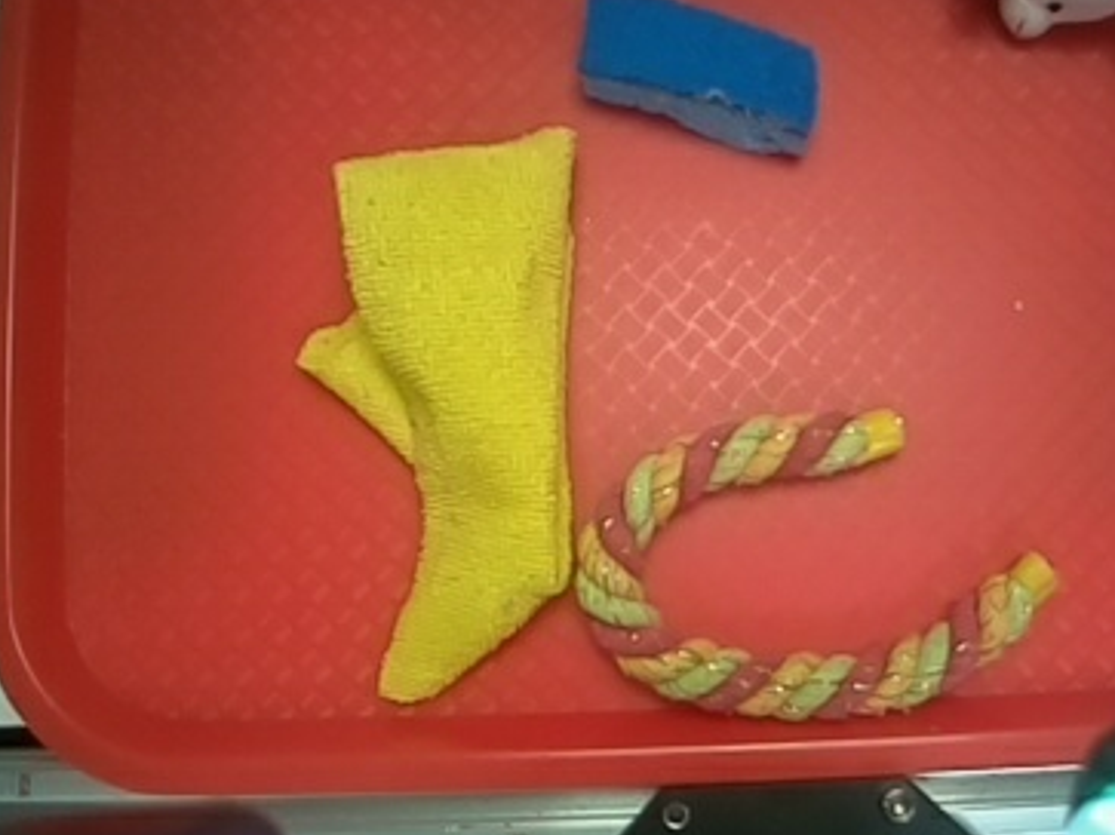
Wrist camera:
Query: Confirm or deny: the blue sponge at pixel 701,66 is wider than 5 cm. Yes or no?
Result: No.
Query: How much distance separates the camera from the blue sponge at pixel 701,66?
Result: 27.9 cm.
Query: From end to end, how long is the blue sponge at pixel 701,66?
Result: Probably 6.9 cm.
